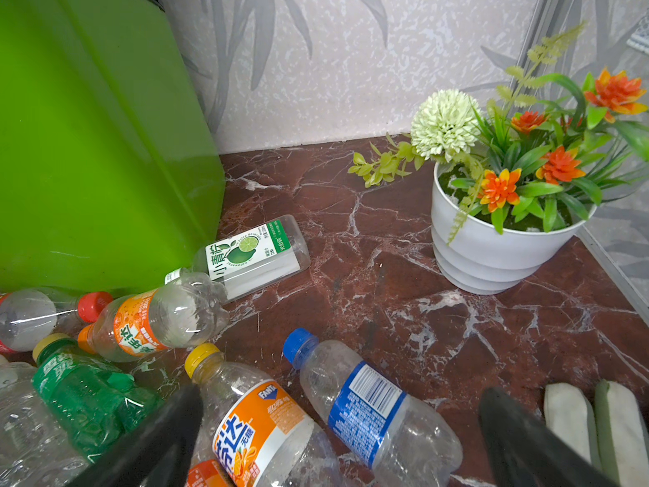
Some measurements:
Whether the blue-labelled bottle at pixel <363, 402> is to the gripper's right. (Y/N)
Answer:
Y
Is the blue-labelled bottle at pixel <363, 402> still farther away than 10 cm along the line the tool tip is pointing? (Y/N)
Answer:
N
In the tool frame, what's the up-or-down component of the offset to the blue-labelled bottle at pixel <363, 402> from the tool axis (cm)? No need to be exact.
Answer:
down 11
